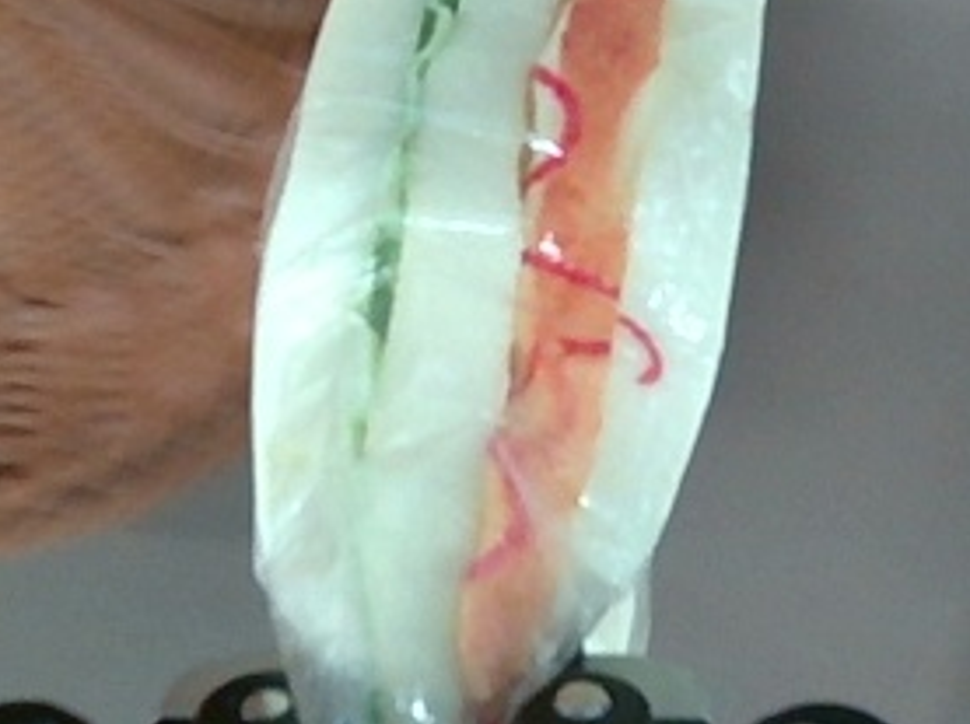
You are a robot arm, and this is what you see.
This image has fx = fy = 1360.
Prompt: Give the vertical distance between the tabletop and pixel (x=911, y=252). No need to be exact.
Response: 0 inches

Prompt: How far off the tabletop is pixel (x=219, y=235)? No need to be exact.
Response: 1 inch

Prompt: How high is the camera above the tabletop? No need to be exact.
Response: 11 inches

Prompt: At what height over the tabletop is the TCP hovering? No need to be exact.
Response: 6 inches

